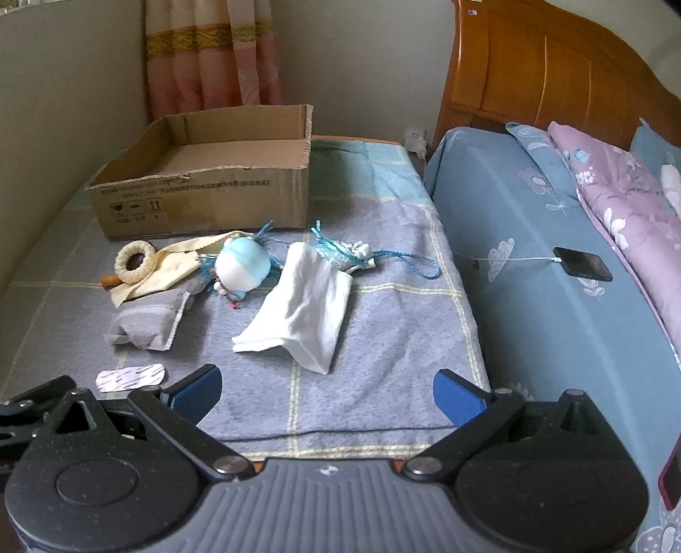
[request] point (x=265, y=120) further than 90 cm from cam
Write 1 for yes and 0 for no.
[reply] 0
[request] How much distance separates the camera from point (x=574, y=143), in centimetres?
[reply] 74.6 cm
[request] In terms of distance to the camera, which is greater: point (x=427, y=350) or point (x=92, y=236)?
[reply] point (x=92, y=236)
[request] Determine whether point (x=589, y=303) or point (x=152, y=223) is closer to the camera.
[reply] point (x=152, y=223)
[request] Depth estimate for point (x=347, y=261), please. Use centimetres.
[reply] 30.3 cm
